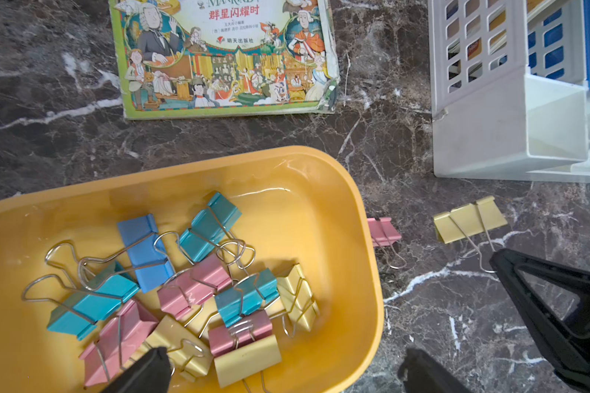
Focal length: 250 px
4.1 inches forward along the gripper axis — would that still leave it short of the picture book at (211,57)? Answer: yep
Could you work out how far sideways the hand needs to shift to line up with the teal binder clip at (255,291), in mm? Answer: Estimate: 25 millimetres to the left.
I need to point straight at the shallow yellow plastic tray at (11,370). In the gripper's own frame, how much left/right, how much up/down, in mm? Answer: Shift 159 millimetres to the left and 49 millimetres down.
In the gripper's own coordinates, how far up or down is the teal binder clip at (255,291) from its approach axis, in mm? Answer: The up/down offset of the teal binder clip at (255,291) from the tool axis, in gripper coordinates, is 53 millimetres down.
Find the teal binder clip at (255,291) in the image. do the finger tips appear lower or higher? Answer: The finger tips are lower in the image.
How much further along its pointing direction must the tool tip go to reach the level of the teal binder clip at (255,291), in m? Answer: 0.096 metres.
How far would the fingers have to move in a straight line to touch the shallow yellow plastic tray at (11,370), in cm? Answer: Distance is 16.9 centimetres.
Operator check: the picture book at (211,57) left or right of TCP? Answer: Left, that's it.
